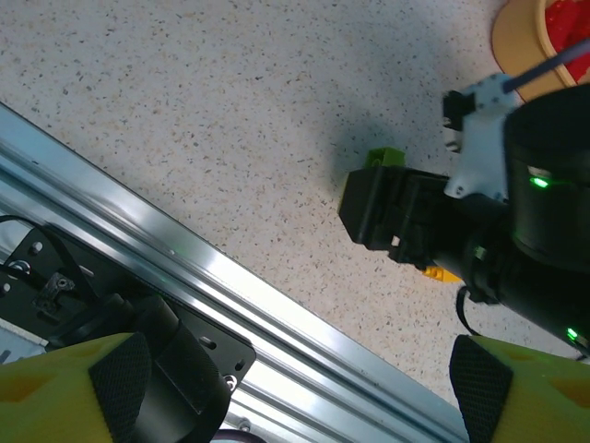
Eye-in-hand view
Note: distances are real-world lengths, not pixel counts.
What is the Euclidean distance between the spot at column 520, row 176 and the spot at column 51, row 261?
It comes to 29.5 centimetres.
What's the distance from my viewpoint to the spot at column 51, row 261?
25.7 centimetres, roughly.
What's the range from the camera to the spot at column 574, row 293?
16.2 centimetres or so.
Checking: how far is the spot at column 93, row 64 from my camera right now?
I'd say 26.2 centimetres.
